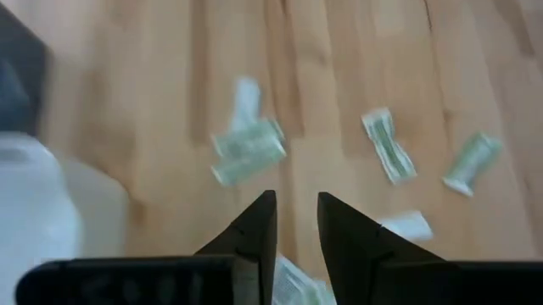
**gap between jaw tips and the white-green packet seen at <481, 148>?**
roughly 7.8 inches

